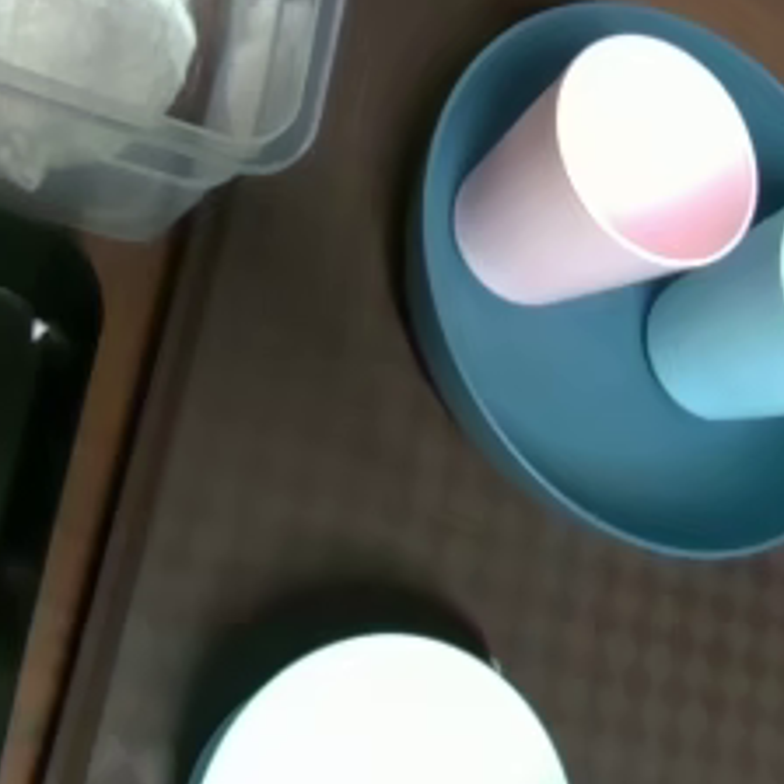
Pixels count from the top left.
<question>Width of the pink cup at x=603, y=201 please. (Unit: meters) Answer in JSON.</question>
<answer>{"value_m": 0.094}</answer>
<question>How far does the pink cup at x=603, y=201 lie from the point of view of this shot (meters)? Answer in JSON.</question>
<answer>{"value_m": 0.357}</answer>
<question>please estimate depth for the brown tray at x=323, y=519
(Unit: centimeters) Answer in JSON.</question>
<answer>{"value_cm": 37.8}</answer>
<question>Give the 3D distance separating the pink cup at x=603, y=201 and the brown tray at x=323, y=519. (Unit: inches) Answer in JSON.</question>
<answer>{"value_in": 5.4}</answer>
